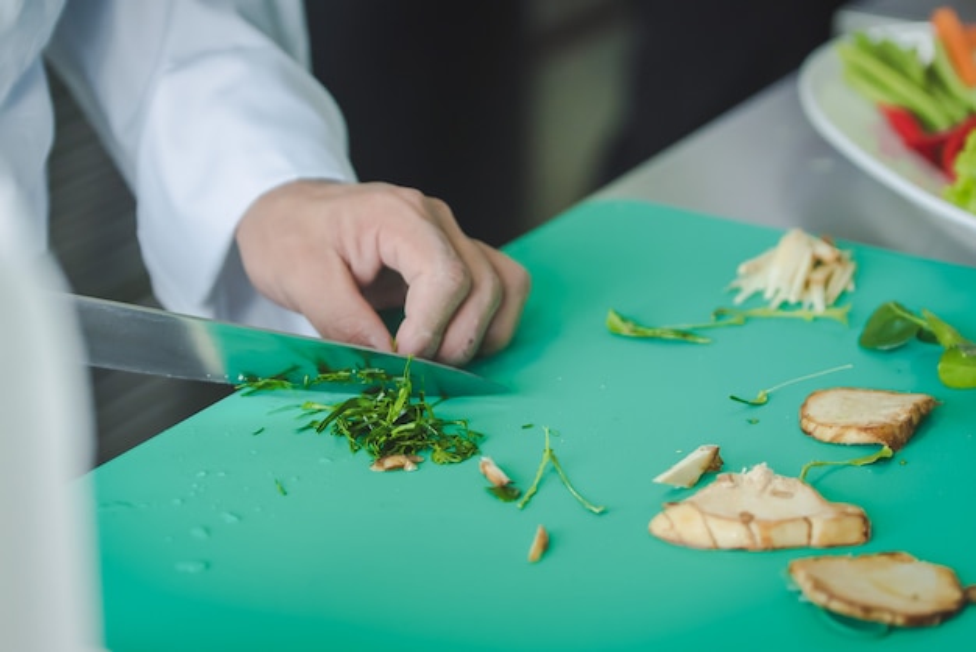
From this photo, how wide is the green leafy garnish near [716, 320]? (in centimeters)
Answer:
1.3
What is the longest measurement of the julienned white vegetable near [797, 273]? (in centimeters)
Answer:
5.4
The browned food slice near [760, 515] vs the julienned white vegetable near [797, 273], which is nearer the lens?
Answer:
browned food slice
hey which is further back, the red pepper slice near [915, 133] or the microgreen sprout near [770, 390]
Answer:
red pepper slice
